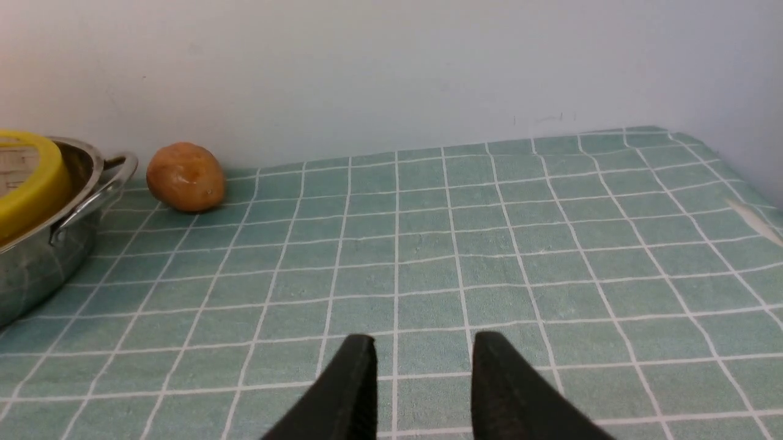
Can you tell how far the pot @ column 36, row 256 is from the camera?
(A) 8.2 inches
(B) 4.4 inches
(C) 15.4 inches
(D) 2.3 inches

C

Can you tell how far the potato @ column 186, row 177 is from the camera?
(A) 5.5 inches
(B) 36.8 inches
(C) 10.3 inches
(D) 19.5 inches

D

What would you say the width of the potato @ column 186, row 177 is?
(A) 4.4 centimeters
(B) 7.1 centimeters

B

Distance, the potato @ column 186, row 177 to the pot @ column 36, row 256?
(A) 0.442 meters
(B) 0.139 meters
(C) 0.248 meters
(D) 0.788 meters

B

